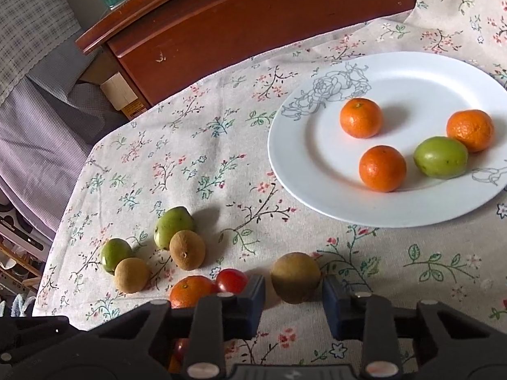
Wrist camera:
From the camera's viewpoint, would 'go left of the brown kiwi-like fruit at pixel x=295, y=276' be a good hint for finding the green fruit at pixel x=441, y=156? no
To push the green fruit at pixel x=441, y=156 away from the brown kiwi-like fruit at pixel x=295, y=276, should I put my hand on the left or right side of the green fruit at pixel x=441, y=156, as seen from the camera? left
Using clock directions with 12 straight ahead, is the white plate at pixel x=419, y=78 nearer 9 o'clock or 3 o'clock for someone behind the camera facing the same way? 3 o'clock
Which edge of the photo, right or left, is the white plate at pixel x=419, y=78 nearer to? right
